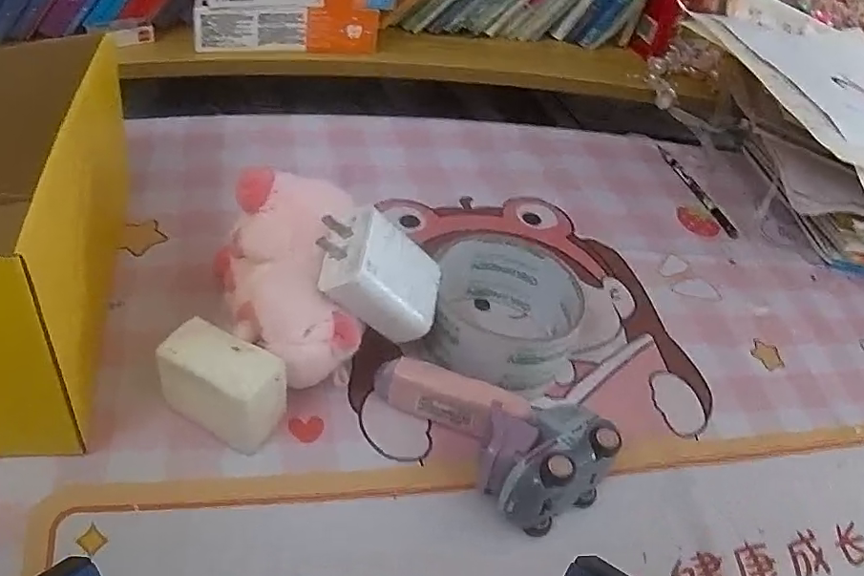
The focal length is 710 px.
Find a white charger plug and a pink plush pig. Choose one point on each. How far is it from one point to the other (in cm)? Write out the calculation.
White charger plug: at (381, 276), depth ≈ 30.5 cm
Pink plush pig: at (269, 264), depth ≈ 32.1 cm
Difference across the image ≈ 5.0 cm
Depth difference = 32.1 − 30.5 = 1.6 cm
Straight-line distance = √(difference across the image² + depth difference²) = √(5.0² + 1.6²) = 5.2 cm
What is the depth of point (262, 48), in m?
0.511
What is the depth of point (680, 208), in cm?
48.5
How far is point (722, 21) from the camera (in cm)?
44.2
